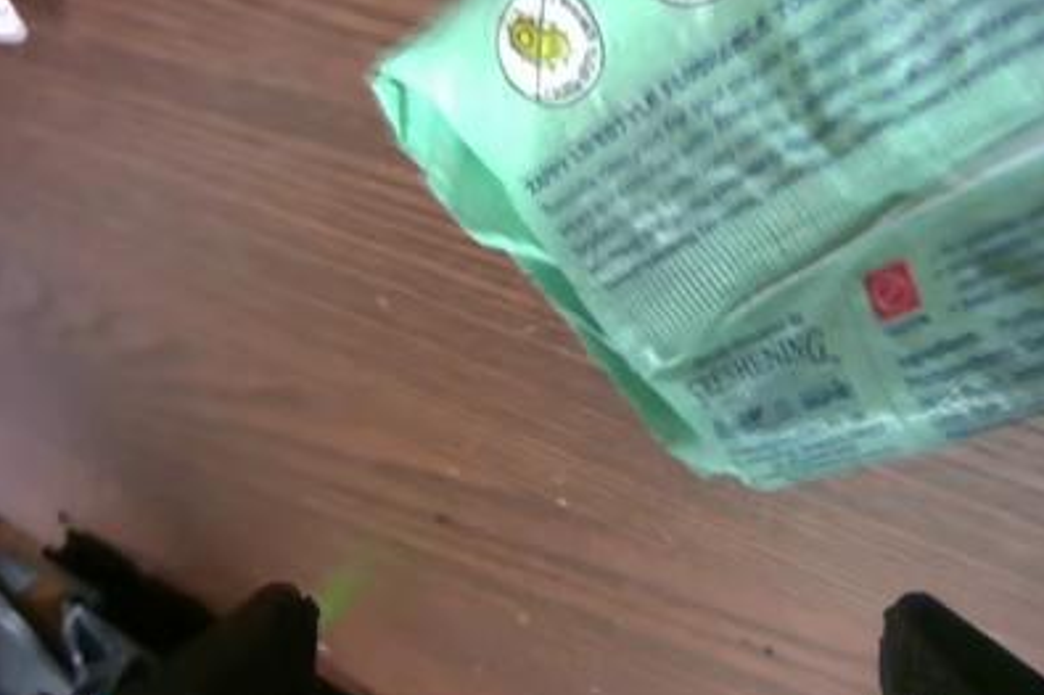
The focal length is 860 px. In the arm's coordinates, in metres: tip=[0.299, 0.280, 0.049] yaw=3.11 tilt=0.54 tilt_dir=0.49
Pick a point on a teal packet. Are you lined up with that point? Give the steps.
Teal packet: pixel (942, 136)
Where the gripper would land: (726, 450)
Gap right in the picture ≈ 0.017 m
Gap up in the picture ≈ 0.048 m
Picture right, in the arm's axes = (cos(yaw), sin(yaw)) = (cos(3.11), sin(3.11)) = (-1.000, 0.032)
Picture up, in the arm's axes = (-sin(yaw), cos(yaw)) = (-0.032, -1.000)
Move = gap right * picture right + gap up * picture up = 0.017 * (-1.000, 0.032) + 0.048 * (-0.032, -1.000) = (-0.019, -0.047) m
Target = tip + move = (0.299, 0.280) + (-0.019, -0.047) = (0.280, 0.233) m
Length of the move = sqrt((-0.019)^2 + (-0.047)^2) = 0.051 m
Lined up (within 0.02 m)? 0.051 >= 0.02, so no
